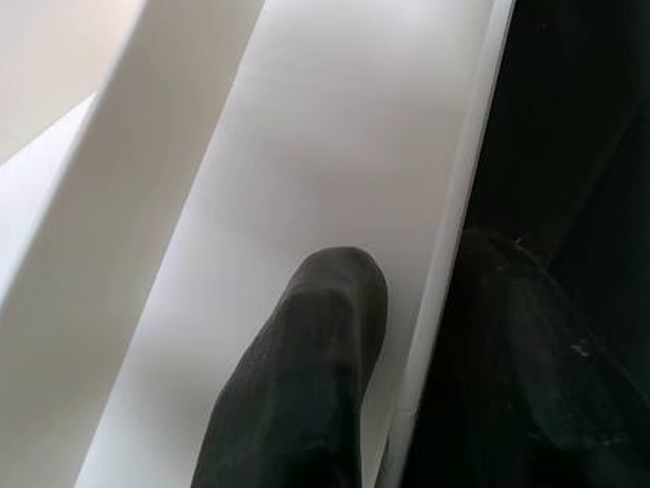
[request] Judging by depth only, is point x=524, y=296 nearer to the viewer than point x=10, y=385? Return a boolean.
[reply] True
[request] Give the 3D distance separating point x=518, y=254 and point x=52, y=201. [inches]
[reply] 3.0 in.
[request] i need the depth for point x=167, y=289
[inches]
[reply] 5.0 in.
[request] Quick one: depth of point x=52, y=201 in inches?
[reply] 4.0 in.
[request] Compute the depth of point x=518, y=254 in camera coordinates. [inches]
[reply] 3.4 in.
